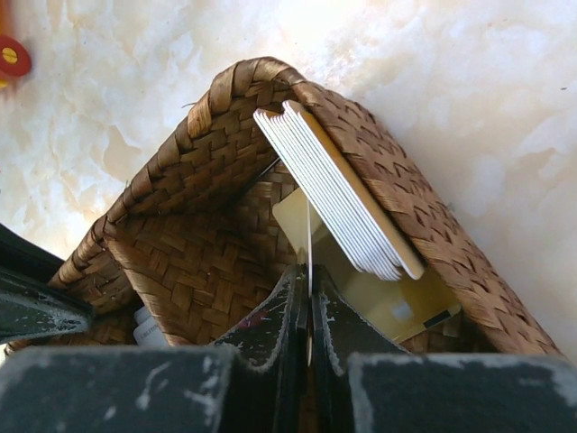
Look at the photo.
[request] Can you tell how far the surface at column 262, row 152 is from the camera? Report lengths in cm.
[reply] Approximately 17.9 cm
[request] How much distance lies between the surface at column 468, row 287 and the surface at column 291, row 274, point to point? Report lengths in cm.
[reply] Approximately 5.5 cm
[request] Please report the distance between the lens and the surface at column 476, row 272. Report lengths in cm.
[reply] Approximately 12.8 cm
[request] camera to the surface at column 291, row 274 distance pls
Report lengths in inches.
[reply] Approximately 5.0 in
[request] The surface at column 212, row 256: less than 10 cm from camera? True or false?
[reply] False
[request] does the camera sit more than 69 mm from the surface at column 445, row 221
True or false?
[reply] True
